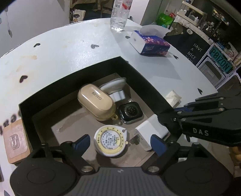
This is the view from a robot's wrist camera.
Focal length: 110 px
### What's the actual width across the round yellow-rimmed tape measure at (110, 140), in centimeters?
5.4 centimeters

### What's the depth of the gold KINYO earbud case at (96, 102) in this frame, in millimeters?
174 millimeters

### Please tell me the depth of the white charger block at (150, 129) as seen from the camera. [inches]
7.2 inches

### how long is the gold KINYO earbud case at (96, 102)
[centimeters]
7.1 centimeters

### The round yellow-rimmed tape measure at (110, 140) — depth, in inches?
6.8 inches

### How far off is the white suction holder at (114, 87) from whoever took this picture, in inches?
7.6 inches

